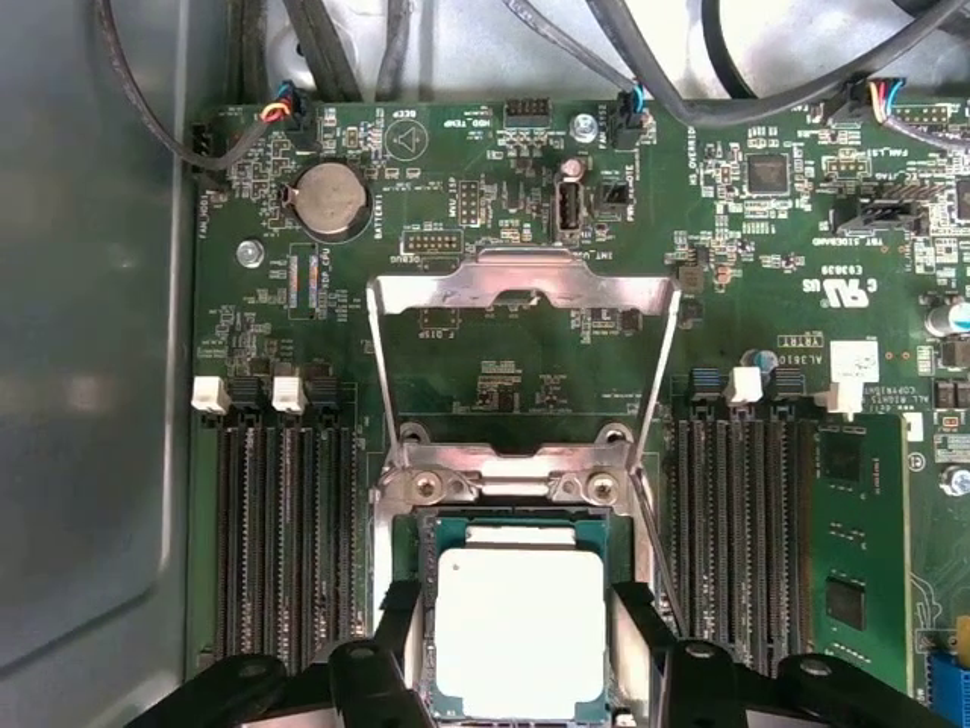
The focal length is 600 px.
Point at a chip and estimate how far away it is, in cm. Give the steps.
Location: (766, 167)
Endpoints: (747, 173), (787, 173)
Size in the image = 787 - 747 = 40 px
Physical size ≈ 1.1 cm
Distance = focal length · physical size / size in the image = 600 · 1.1 / 40 = 16.5 cm
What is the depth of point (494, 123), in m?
0.171
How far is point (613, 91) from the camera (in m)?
0.185
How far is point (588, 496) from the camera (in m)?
0.158
